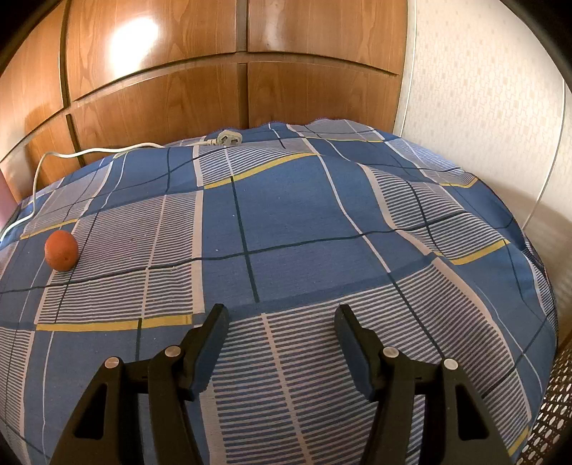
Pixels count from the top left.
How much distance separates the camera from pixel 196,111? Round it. 13 inches
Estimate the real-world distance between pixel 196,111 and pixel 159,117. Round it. 3 inches
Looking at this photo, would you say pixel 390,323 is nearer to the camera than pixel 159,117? yes
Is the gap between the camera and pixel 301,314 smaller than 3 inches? no
